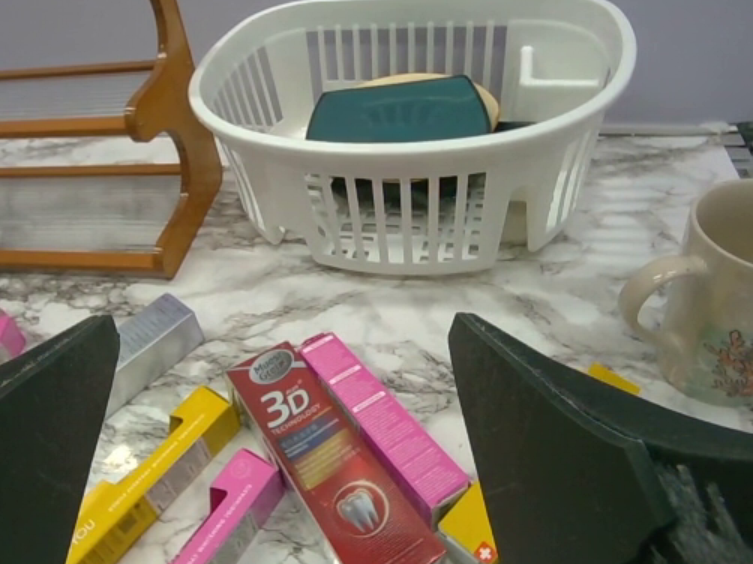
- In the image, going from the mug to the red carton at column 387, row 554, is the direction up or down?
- down
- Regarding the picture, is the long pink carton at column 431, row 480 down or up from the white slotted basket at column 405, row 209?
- down
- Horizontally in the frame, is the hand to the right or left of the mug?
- left
